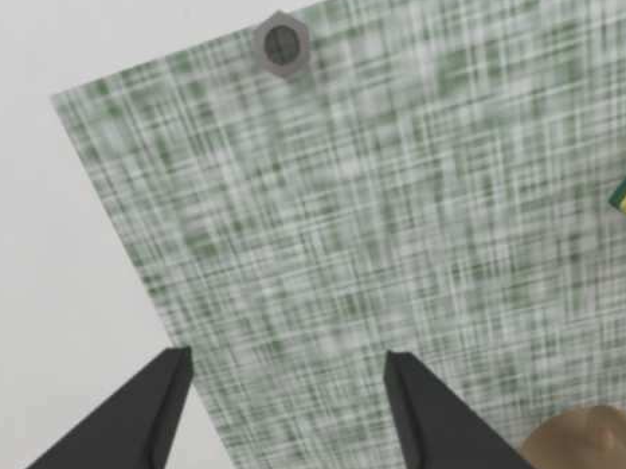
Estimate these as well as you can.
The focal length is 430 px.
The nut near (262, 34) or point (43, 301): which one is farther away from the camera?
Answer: point (43, 301)
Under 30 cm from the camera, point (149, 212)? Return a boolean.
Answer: true
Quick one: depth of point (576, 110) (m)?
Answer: 0.171 m
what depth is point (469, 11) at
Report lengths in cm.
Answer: 15.6 cm
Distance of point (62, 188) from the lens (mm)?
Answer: 175 mm
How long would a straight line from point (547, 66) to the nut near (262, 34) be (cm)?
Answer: 10.6 cm
